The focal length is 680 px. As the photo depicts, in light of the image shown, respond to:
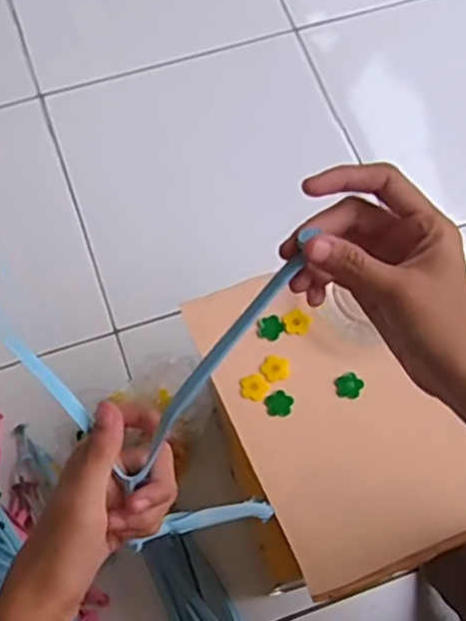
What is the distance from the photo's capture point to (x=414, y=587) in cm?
69.2

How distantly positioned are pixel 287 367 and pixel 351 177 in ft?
0.926

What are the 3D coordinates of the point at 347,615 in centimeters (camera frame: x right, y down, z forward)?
(12.4, 33.2, 70.2)

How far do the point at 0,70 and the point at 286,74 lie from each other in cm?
47.4

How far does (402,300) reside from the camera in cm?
32.2

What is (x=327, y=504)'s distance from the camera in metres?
0.536

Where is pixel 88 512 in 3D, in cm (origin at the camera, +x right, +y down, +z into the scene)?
(-6.8, 9.7, 31.5)

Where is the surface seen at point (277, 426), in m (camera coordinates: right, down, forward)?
(0.038, 0.100, 0.565)

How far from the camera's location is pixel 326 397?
0.577m

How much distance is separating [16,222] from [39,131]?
0.440 ft

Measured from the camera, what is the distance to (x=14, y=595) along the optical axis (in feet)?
1.004

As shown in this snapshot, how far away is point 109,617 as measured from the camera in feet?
2.339

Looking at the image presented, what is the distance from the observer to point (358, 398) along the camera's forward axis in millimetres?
574

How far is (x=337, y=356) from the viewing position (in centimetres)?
59.3

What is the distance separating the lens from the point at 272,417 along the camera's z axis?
56.8 centimetres
